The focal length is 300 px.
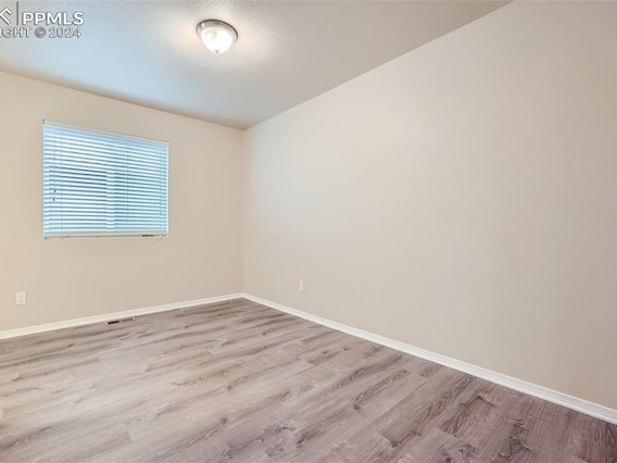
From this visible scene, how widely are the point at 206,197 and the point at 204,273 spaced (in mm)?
1088

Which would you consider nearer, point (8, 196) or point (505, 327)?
point (505, 327)

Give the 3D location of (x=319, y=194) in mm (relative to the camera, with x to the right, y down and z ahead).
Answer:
(123, -431, 3449)

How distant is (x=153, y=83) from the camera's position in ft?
9.86

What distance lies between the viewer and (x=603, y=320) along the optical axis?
5.90 feet

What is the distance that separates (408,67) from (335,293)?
2.28 meters

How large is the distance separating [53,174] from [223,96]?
6.48 feet

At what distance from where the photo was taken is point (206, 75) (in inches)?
113

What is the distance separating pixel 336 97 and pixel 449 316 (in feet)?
7.92

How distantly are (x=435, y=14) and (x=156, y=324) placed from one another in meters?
3.82

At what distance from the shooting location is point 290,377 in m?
2.19

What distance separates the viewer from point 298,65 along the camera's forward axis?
2770 millimetres

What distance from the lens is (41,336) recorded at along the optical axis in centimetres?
283

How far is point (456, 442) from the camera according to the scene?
5.15 feet

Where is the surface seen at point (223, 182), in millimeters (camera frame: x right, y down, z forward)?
(-1274, -734, 4384)

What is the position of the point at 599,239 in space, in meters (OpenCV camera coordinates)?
(1.67, 0.05, 1.81)

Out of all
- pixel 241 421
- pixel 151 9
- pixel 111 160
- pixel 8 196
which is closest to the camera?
pixel 241 421

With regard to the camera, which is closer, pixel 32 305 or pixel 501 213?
pixel 501 213

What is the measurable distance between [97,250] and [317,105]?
303 centimetres

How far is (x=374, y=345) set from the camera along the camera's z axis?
2.83 meters

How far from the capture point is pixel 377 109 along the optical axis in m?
2.87

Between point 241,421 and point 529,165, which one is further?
point 529,165

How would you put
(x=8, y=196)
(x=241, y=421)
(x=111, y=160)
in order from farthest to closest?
1. (x=111, y=160)
2. (x=8, y=196)
3. (x=241, y=421)
